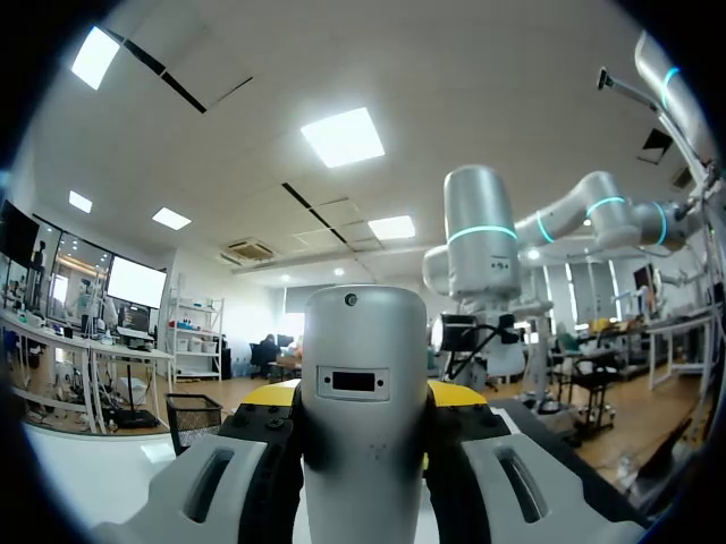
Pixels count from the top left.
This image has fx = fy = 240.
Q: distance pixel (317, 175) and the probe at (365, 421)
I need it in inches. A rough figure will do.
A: 103 in
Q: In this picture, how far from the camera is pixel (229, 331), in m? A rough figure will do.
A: 4.65 m
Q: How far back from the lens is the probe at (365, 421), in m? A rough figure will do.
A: 0.07 m
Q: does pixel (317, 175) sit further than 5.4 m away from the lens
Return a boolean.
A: False
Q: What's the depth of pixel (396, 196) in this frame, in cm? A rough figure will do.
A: 275 cm
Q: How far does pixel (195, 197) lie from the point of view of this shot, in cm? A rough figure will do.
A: 239 cm
